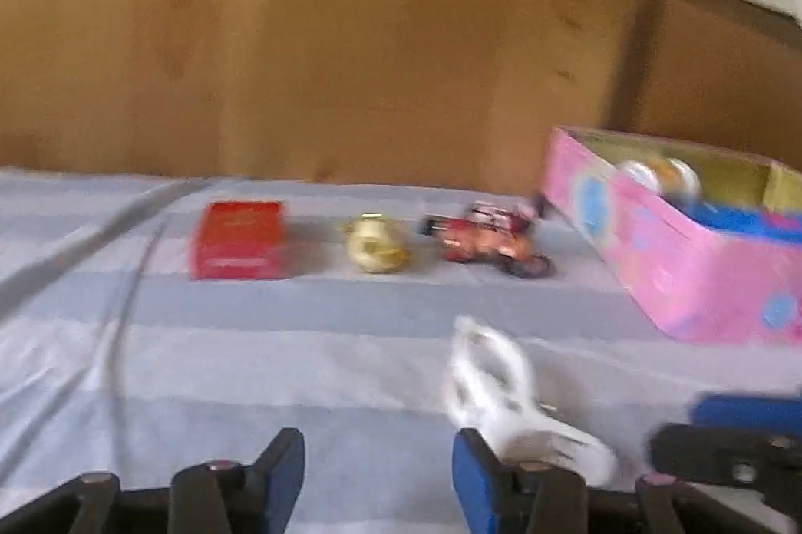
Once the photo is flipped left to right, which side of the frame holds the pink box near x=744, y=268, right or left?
Left.

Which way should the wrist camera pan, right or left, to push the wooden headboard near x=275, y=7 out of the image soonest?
Right.

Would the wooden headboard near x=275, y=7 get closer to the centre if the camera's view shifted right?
No.

